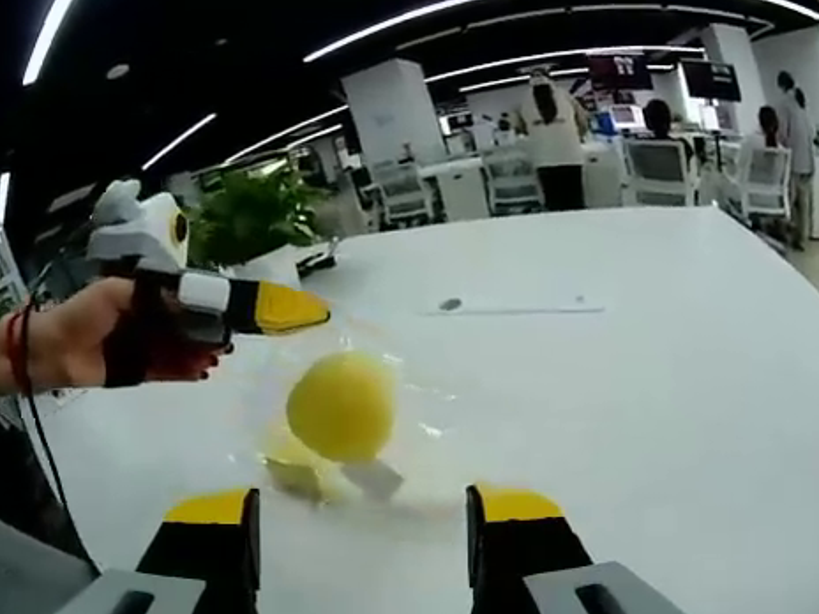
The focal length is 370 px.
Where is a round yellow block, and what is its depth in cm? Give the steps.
Position in the image: (343, 403)
Endpoints: (286, 406), (394, 406)
Apparent size = 394 - 286 = 108 px
Real size ≈ 7.6 cm
Depth = focal length * real size / apparent size = 370 * 7.6 / 108 = 26.0 cm
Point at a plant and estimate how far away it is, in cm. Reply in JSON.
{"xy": [247, 217], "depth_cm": 75.4}
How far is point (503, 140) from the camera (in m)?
4.839
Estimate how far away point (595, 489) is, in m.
0.231
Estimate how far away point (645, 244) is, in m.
0.585
